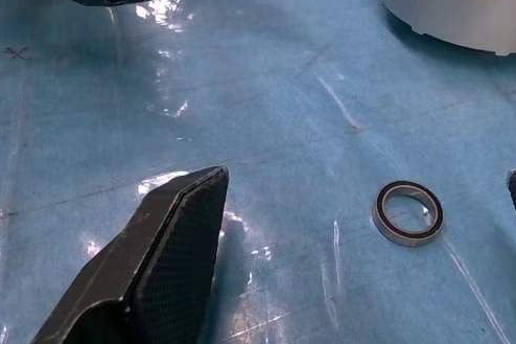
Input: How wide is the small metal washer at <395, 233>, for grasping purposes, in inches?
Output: 0.8 in
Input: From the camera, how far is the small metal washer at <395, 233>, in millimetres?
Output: 115 mm
